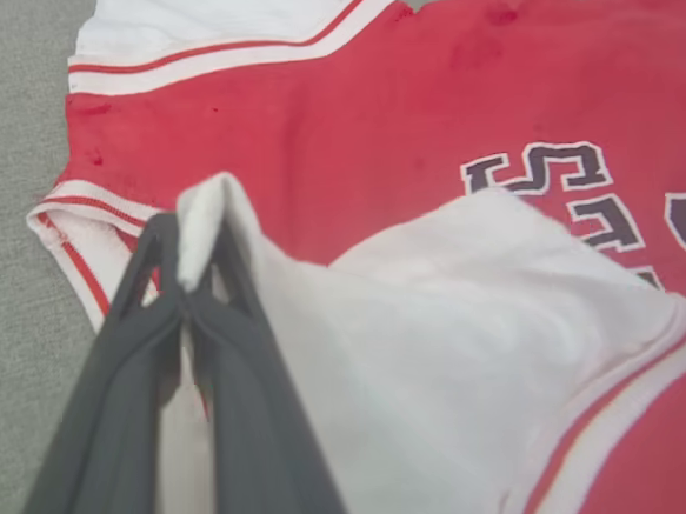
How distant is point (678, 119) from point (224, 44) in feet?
0.705

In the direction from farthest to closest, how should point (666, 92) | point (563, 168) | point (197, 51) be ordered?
point (666, 92)
point (563, 168)
point (197, 51)

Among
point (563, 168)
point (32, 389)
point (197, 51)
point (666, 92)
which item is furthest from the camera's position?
point (666, 92)

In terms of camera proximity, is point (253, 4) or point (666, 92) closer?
point (253, 4)

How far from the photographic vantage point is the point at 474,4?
28.8 cm

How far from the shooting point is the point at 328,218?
0.219m

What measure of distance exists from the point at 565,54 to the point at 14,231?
0.268 m

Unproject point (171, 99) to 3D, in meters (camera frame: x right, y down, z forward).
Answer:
(-0.070, -0.066, 0.226)

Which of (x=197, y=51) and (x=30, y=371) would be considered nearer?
(x=30, y=371)

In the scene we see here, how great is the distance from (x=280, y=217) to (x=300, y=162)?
30mm

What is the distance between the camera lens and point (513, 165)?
25.4cm

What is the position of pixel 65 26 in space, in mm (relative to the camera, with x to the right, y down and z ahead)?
(-142, -120, 267)

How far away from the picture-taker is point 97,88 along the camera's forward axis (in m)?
0.220

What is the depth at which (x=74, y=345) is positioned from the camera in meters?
0.172

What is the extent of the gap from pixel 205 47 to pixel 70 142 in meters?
0.073

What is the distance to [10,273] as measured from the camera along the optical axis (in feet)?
0.588

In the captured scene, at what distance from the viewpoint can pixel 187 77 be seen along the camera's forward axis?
232 millimetres

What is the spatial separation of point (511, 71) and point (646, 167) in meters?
0.070

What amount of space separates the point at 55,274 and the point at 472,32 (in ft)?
0.719

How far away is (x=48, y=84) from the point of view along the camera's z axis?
236 millimetres

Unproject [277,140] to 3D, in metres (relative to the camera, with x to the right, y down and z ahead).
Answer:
(-0.026, -0.047, 0.229)

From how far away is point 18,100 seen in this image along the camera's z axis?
8.90 inches
